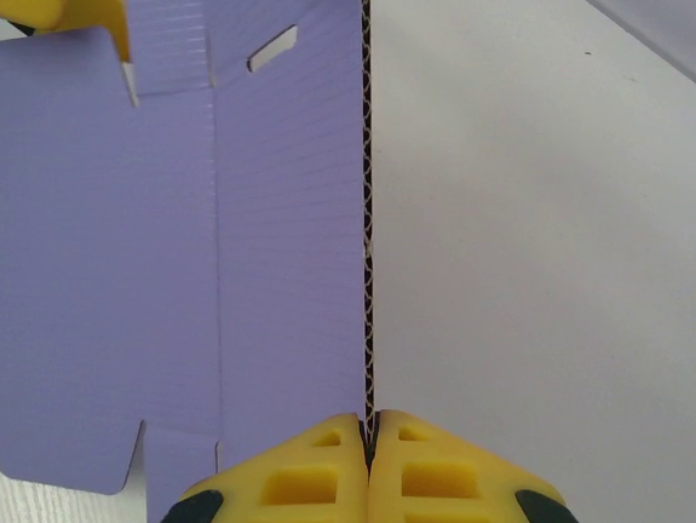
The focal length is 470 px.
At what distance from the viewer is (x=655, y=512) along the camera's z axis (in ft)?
0.73

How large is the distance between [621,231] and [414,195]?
137 mm

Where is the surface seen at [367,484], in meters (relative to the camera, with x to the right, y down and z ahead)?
(0.003, 0.031, 0.066)

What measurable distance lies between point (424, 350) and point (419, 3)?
32.2 centimetres

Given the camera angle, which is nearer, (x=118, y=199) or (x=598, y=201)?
(x=118, y=199)

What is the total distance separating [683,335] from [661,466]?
78 mm

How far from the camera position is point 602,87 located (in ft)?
1.19

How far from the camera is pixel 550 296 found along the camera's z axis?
0.921ft

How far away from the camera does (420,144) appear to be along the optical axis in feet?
1.12

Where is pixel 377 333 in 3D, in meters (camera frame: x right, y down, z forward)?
(0.017, 0.042, 0.273)

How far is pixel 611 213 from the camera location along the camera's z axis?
30.7 centimetres

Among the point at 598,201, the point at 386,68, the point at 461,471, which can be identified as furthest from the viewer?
the point at 386,68

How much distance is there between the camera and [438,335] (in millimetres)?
271

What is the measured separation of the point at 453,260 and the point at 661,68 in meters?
0.26

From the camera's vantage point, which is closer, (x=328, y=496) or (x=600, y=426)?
(x=328, y=496)

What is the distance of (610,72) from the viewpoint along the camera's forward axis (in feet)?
1.22

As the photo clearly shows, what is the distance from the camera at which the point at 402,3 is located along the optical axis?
1.378 ft

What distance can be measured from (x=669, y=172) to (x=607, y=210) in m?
0.06

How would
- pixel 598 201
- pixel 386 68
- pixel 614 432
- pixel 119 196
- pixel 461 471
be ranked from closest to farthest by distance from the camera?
pixel 461 471 → pixel 119 196 → pixel 614 432 → pixel 598 201 → pixel 386 68

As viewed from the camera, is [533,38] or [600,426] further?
[533,38]

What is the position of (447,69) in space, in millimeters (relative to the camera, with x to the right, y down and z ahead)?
(80, -155, 378)

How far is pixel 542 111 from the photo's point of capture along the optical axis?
1.156 feet

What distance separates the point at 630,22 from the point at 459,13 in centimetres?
15.0
